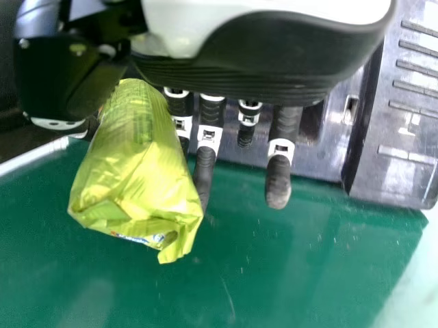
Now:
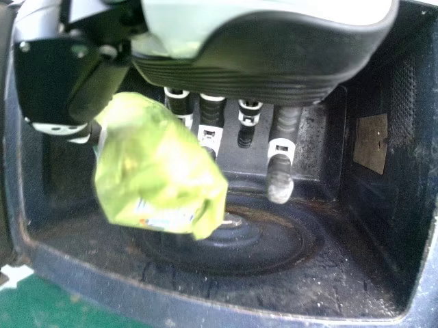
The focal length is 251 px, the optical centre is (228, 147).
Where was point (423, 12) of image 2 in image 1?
out of view
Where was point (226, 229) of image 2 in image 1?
hidden
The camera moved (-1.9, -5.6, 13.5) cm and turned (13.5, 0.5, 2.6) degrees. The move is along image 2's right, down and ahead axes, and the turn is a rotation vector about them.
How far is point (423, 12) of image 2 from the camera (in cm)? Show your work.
Same point in image 1: out of view, so can't triangulate
Depth ≈ 10.6 cm
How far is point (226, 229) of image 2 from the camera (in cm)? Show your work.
Same point in image 1: hidden, so can't triangulate
Depth ≈ 26.1 cm
